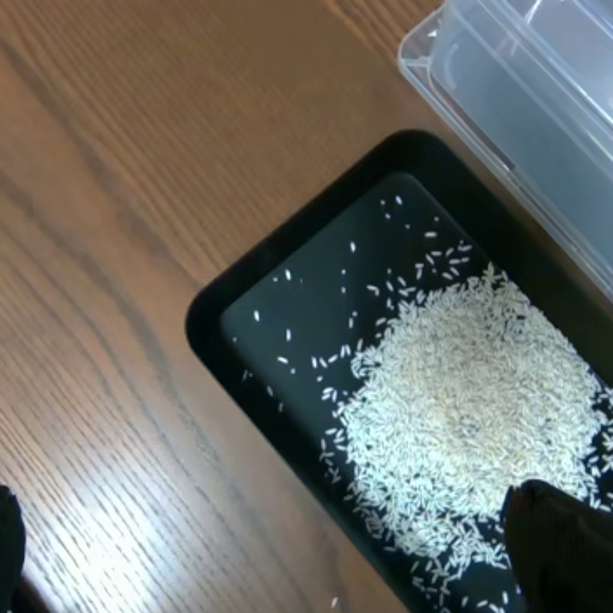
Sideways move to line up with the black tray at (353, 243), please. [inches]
2.3 in to the right
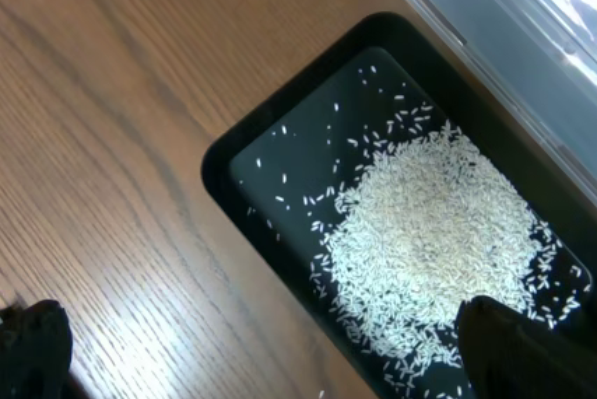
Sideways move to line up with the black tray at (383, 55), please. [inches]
3.8 in to the right
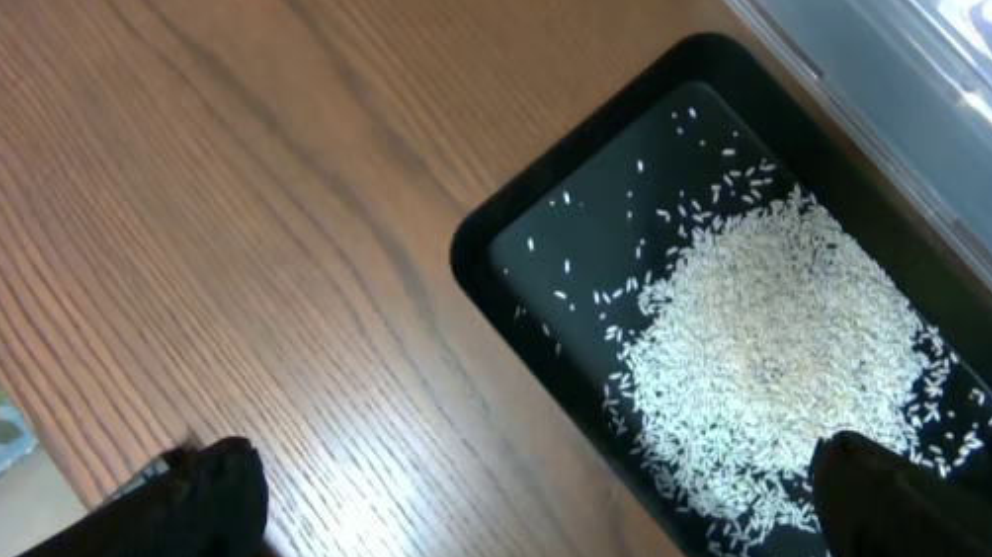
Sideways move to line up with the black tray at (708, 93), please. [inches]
3.8 in to the right
